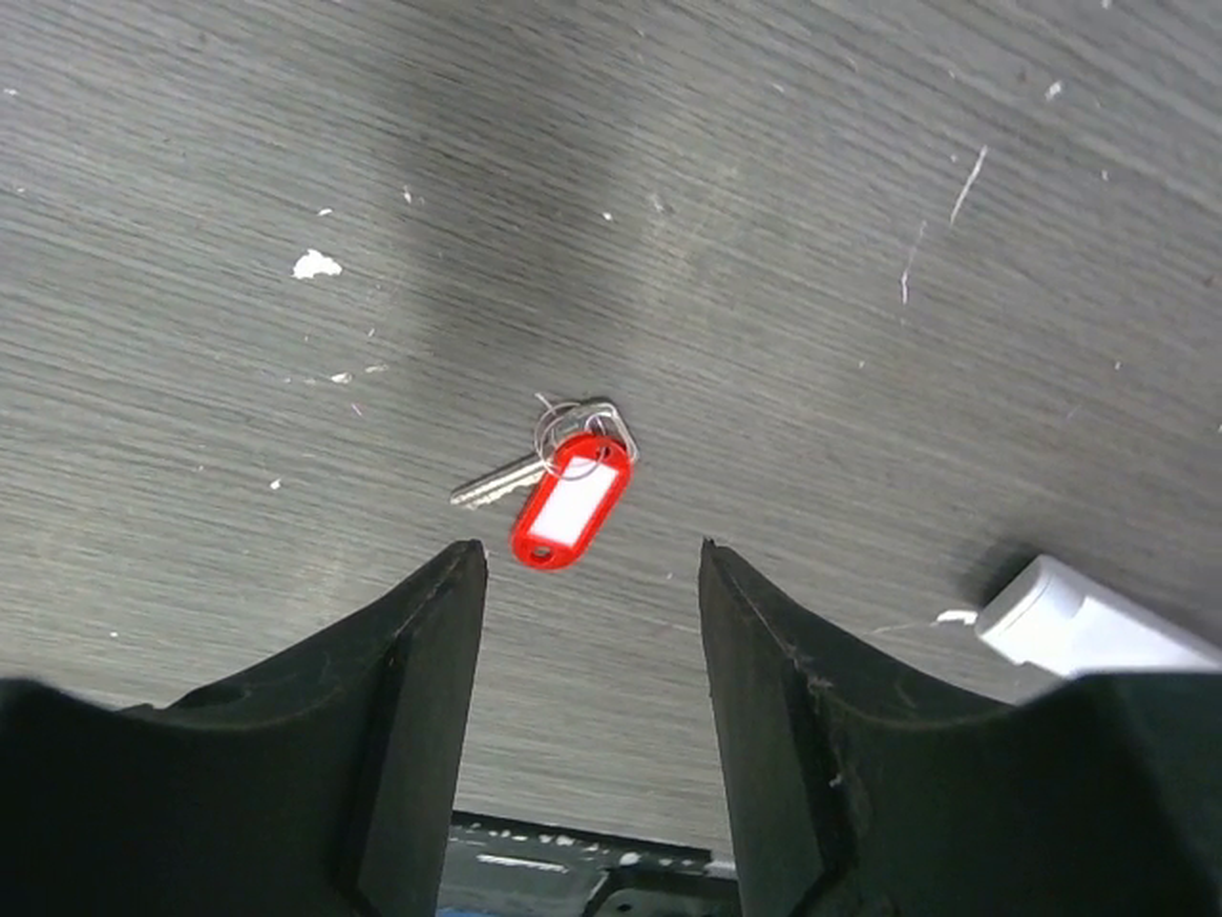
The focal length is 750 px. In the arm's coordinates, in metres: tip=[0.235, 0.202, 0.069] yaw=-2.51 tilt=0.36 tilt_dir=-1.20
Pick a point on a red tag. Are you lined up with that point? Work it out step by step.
Red tag: at (562, 516)
Going straight down, the gripper lands at: (572, 427)
Offset right in the picture ≈ -0.004 m
Offset up in the picture ≈ -0.027 m
Picture right, in the arm's axes = (cos(yaw), sin(yaw)) = (cos(-2.51), sin(-2.51)) = (-0.807, -0.590)
Picture up, in the arm's axes = (-sin(yaw), cos(yaw)) = (0.590, -0.807)
Move = offset right × picture right + offset up × picture up = -0.004 × (-0.807, -0.590) + (-0.027) × (0.590, -0.807) = (-0.013, 0.024) m
Goal = tip + move = (0.235, 0.202) + (-0.013, 0.024) = (0.222, 0.226) m
Length of the move = √((-0.013)² + 0.024²) = 0.027 m
Lined up (within 0.02 m)? 0.027 ≥ 0.02, so no
